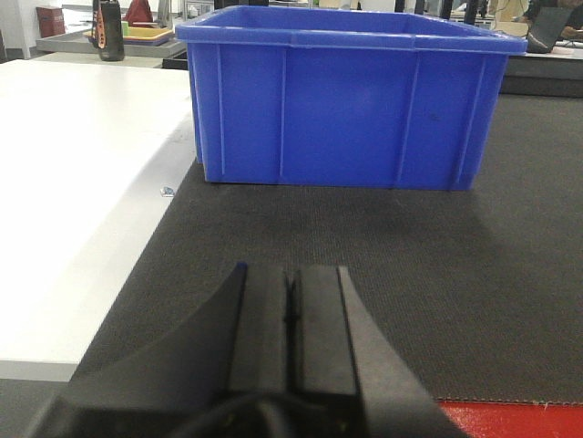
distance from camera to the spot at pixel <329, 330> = 9.0cm.
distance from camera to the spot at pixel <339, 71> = 45.3cm.
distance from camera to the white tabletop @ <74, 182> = 55.1cm.
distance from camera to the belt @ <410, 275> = 36.7cm.
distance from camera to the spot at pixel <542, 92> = 101.8cm.
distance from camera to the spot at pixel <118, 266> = 39.1cm.
